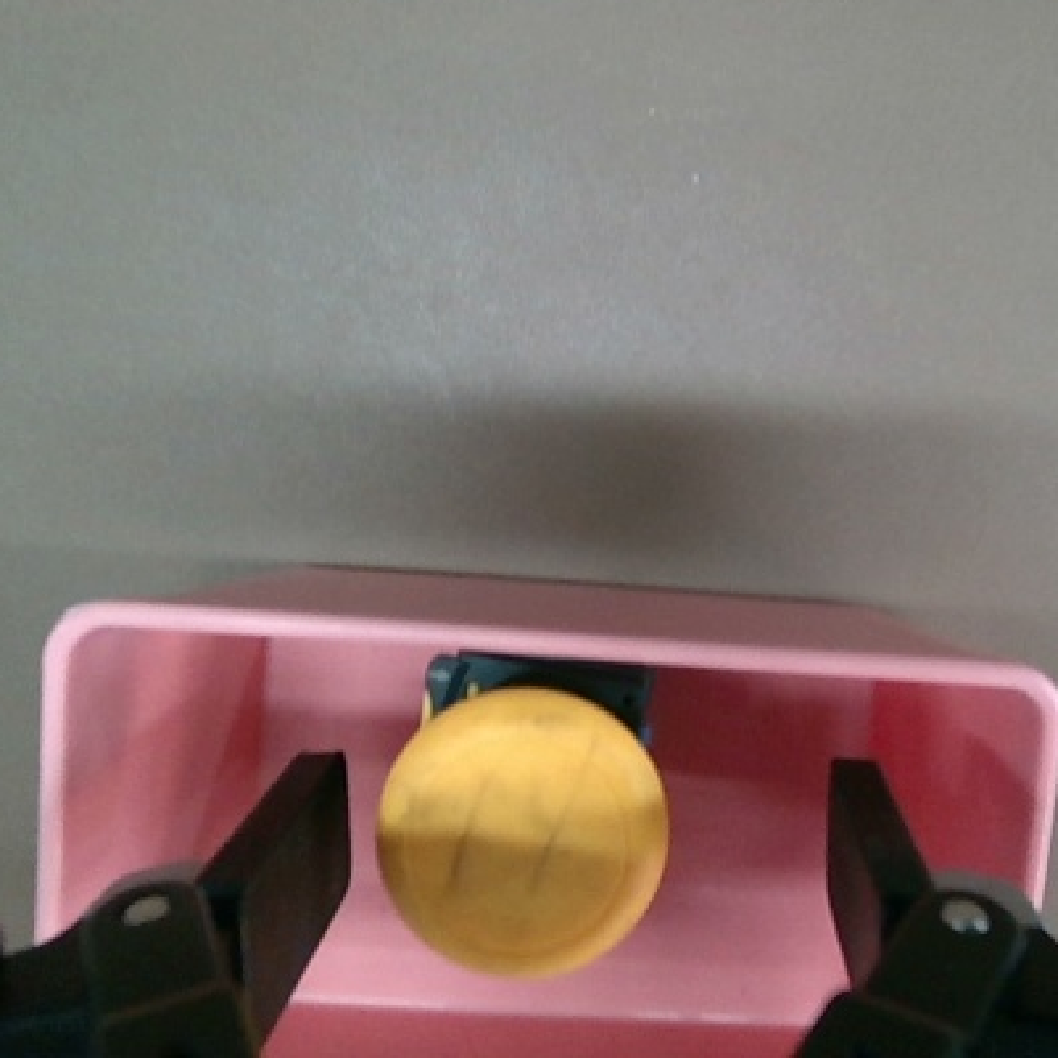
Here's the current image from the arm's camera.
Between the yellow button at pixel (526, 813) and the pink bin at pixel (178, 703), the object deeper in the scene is the pink bin.
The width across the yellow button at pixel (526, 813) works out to 0.037 meters.
